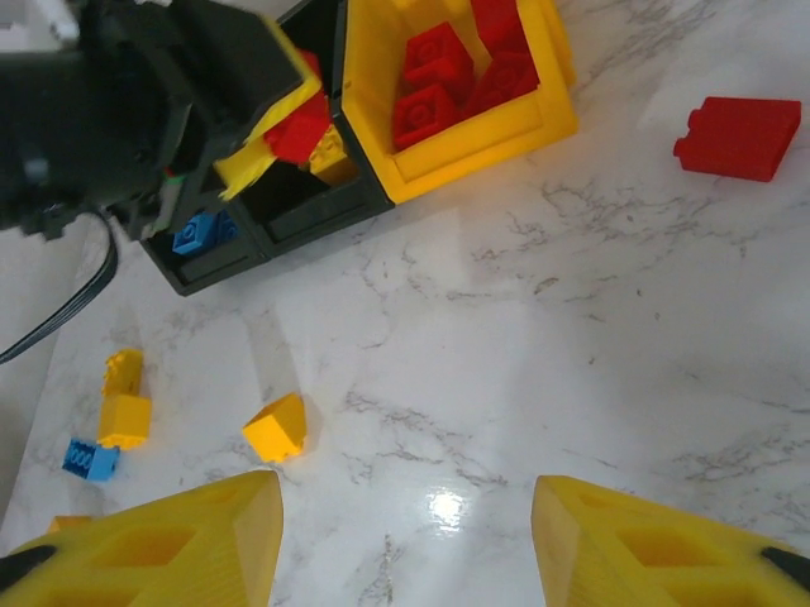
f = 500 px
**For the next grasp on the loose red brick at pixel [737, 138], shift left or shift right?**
right

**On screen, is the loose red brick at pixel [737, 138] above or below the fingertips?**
above

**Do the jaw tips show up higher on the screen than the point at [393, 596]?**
yes

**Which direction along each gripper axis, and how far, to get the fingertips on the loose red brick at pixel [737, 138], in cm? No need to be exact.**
right 15 cm, up 5 cm, forward 16 cm

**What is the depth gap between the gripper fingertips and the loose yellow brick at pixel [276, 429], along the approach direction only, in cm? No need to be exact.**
19 cm

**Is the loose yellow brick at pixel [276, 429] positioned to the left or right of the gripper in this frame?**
left

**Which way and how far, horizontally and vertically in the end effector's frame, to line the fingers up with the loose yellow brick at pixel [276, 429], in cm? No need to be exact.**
left 9 cm, down 14 cm

